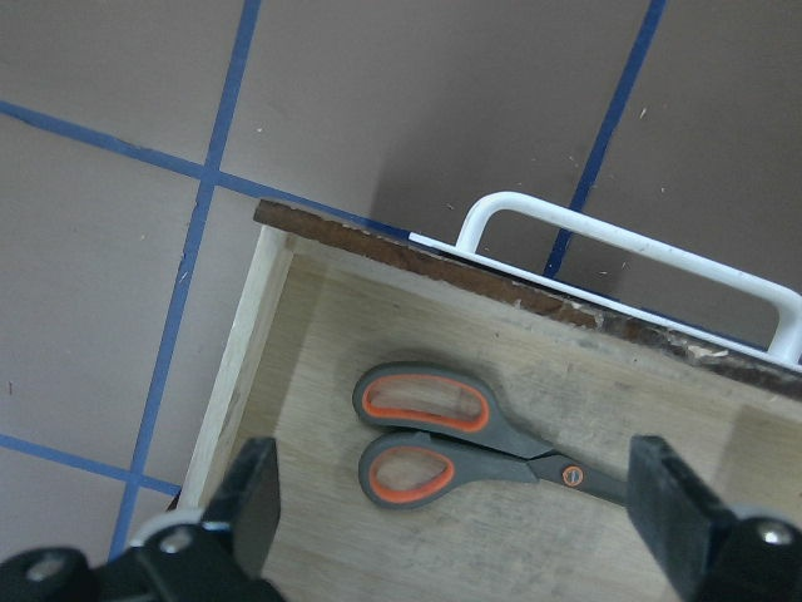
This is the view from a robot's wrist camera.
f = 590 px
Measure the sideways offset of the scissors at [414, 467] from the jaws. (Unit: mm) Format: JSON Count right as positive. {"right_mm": -13}
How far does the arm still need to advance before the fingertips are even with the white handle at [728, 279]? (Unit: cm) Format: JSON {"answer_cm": 11.3}
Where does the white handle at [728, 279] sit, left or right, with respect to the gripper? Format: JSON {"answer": "right"}
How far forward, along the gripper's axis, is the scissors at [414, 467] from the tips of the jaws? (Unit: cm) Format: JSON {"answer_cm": 13.5}
